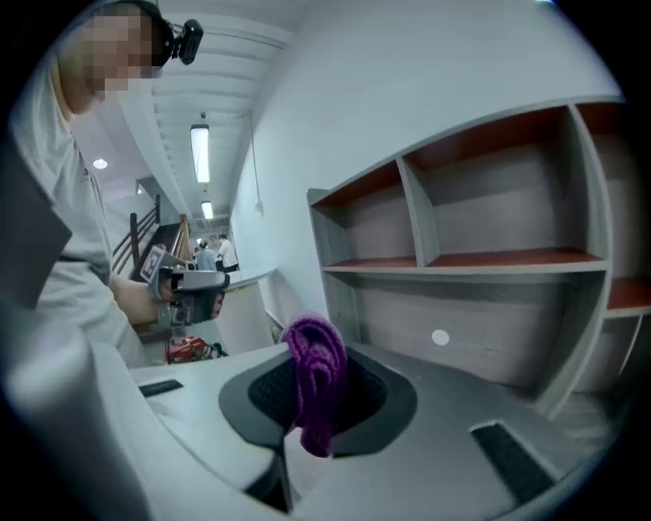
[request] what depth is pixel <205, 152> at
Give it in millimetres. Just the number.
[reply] 1286
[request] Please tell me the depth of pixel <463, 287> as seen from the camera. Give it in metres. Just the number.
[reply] 0.269
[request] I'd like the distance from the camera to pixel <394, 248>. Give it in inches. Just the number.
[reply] 15.9
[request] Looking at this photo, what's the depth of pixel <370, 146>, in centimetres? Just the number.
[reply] 38.6
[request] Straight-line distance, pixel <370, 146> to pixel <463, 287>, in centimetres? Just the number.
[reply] 45.1
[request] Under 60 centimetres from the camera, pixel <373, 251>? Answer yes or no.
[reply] Yes
